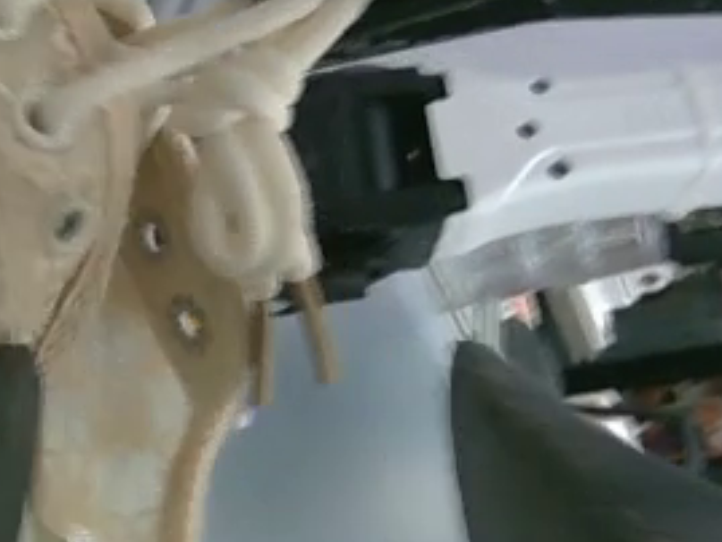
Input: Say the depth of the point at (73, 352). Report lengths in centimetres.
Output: 14.8
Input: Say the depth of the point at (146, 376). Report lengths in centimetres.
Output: 15.9
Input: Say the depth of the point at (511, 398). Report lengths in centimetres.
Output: 12.2
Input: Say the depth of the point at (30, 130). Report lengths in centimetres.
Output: 13.0
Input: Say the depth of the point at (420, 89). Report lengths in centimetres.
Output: 41.4
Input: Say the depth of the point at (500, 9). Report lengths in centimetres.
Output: 15.1
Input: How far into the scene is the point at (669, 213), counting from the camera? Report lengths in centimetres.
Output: 44.2
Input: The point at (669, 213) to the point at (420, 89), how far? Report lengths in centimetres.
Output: 11.5
